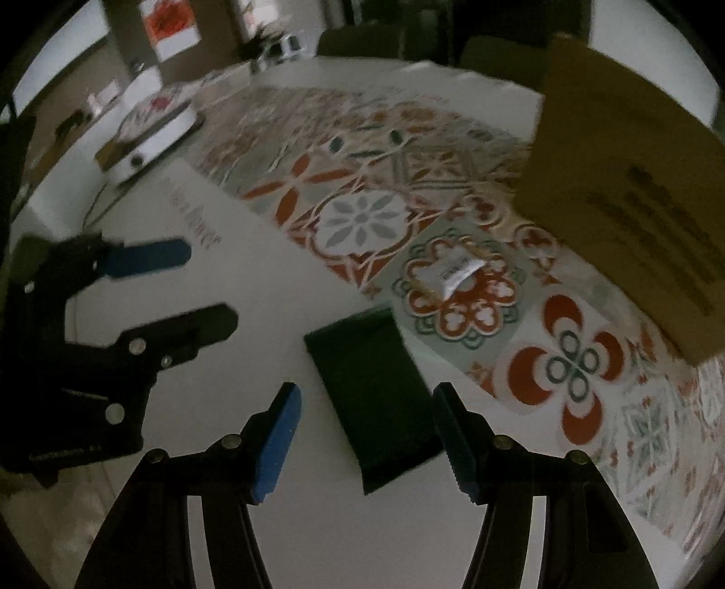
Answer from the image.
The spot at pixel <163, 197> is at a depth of 29.0 cm.
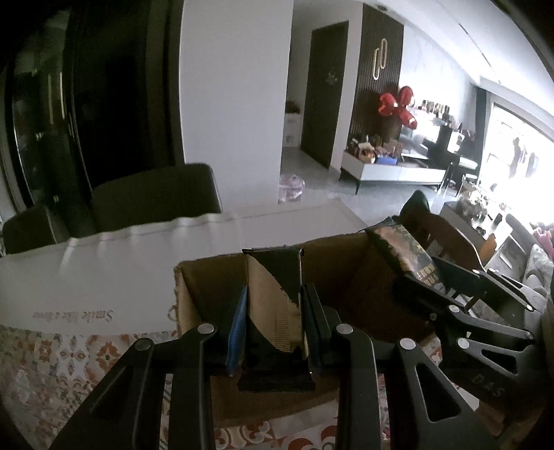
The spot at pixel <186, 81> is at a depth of 80.8 cm.
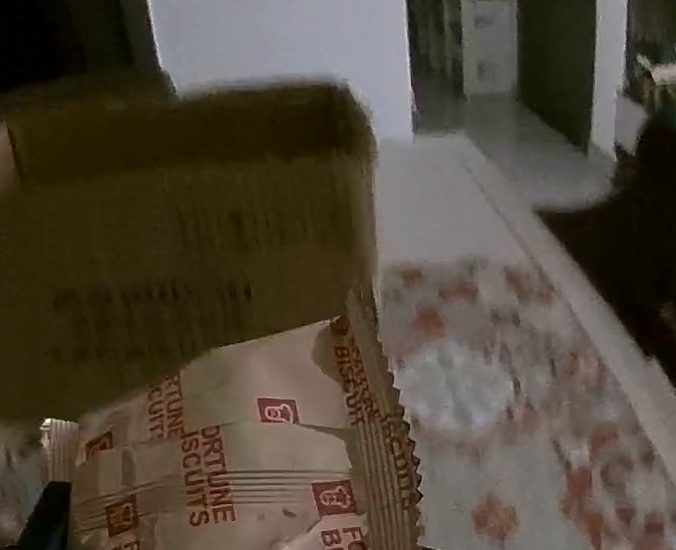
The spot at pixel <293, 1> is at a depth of 133.6 cm.
